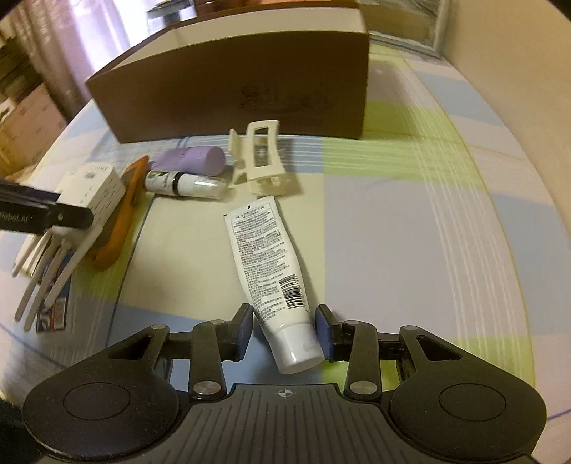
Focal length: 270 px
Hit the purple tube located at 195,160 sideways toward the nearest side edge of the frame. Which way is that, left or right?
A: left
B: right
A
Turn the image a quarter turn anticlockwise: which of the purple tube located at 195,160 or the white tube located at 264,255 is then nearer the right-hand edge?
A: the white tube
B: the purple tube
A
